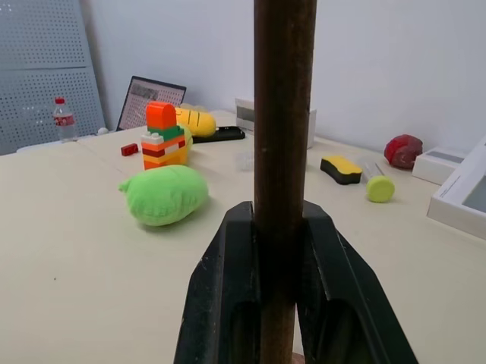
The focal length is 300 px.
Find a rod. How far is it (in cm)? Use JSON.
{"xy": [284, 22], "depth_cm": 6.1}
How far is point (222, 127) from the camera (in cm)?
69.5
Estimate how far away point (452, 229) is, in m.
0.35
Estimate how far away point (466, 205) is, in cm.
34.2
